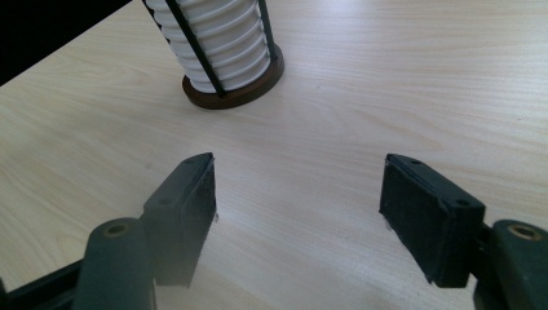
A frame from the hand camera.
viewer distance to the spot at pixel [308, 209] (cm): 18
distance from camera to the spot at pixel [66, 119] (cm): 33
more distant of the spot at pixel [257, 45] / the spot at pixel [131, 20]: spot at pixel [131, 20]
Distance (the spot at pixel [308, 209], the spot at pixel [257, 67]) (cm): 14
